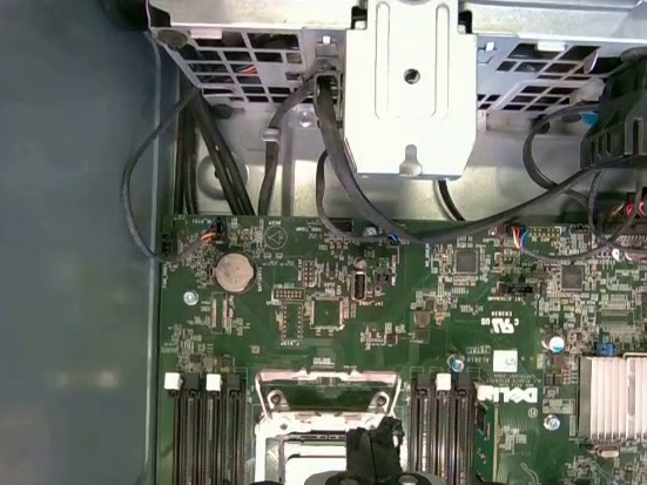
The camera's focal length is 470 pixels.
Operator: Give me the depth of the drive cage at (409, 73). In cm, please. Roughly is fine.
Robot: 17 centimetres
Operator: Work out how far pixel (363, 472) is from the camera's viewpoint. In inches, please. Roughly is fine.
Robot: 5 inches
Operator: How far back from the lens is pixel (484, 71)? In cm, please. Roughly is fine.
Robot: 20 centimetres
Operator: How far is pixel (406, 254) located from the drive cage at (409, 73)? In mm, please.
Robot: 104 millimetres
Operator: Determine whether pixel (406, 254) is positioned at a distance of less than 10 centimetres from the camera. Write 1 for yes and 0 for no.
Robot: 0
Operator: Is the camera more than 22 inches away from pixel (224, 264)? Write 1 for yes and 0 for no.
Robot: 0
